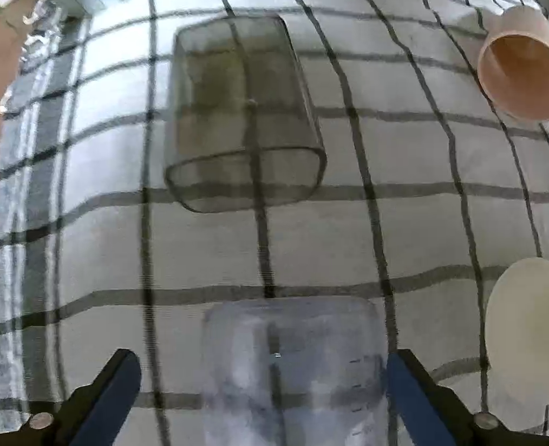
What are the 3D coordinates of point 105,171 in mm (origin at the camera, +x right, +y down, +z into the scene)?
(-97, -32, 174)

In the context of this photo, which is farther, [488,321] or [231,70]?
[488,321]

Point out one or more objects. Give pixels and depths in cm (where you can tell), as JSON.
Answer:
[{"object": "checked cloth", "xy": [374, 230], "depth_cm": 16.9}, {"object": "smoky grey cup", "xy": [239, 110], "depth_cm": 12.4}, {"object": "clear plastic cup", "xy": [292, 440]}]

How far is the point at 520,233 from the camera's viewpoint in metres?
0.17

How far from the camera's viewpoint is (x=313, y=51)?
20.5cm

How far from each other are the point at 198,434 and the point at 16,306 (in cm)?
13.2

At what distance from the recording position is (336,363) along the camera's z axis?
149mm

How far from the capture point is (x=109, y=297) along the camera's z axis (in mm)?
155

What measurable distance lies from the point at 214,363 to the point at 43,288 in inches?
4.30

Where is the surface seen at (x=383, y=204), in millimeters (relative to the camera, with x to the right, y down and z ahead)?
(58, -11, 173)

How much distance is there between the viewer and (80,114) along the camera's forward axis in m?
0.19

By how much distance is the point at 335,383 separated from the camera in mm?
146

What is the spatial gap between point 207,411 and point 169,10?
0.920ft

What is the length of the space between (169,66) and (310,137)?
0.14m

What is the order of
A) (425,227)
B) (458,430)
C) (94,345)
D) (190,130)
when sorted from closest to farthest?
(458,430) < (190,130) < (94,345) < (425,227)

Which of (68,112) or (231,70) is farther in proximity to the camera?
(68,112)

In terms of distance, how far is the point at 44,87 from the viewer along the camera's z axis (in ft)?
0.65

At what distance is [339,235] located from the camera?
16.8cm
